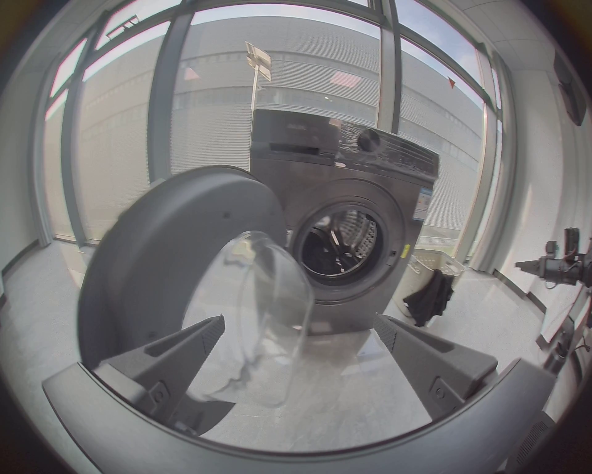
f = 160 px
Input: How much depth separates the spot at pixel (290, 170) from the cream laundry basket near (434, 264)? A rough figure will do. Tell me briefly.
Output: Roughly 529 millimeters.
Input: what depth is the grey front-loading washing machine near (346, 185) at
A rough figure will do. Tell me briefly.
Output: I'd say 413 millimeters.
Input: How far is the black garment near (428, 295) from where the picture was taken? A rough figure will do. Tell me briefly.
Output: I'd say 639 millimeters.
